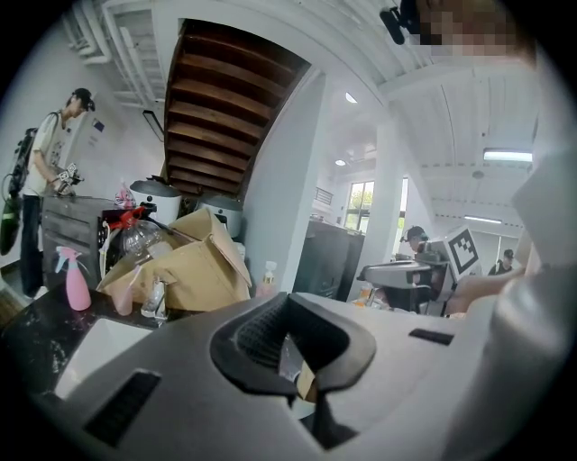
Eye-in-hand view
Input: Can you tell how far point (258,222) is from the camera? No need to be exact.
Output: It's 156cm away.
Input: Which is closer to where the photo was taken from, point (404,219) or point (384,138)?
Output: Point (384,138), it seems.
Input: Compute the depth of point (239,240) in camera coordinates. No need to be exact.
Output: Its depth is about 157cm.
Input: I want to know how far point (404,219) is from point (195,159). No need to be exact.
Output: About 595cm.
